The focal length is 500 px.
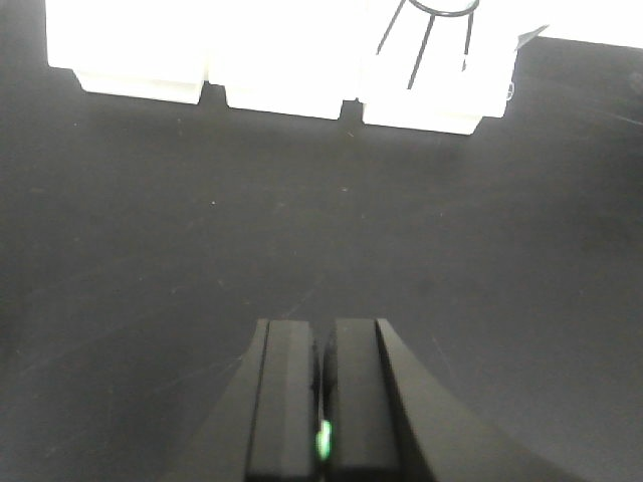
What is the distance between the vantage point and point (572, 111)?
62.8cm

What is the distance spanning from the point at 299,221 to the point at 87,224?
0.200 metres

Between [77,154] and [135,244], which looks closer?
[135,244]

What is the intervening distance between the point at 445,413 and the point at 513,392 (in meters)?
0.386

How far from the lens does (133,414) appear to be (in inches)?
15.00

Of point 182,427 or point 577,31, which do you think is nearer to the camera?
point 182,427

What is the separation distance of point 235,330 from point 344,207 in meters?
0.169

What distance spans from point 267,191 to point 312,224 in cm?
6.1

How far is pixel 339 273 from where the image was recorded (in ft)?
1.530

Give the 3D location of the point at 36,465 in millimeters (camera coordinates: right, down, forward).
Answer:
(-204, 174, 356)

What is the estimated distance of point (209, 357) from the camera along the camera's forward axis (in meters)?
0.410

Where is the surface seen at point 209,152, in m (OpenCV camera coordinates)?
(-0.121, -0.077, 0.534)

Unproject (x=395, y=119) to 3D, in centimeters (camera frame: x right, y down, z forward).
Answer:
(8.5, -11.9, 56.8)

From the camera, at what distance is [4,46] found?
59.5 cm

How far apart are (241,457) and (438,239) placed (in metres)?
0.447

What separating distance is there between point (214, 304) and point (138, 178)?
0.165 m

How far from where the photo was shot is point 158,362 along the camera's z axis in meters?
0.405

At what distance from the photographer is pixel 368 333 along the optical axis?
0.108 metres

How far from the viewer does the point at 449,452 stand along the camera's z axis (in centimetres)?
6.9

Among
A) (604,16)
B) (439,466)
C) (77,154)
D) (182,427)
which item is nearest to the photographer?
(439,466)

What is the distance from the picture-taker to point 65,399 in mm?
382

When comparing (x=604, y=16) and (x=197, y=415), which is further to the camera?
(x=604, y=16)

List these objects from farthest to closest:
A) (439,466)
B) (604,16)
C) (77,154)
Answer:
(604,16) > (77,154) > (439,466)
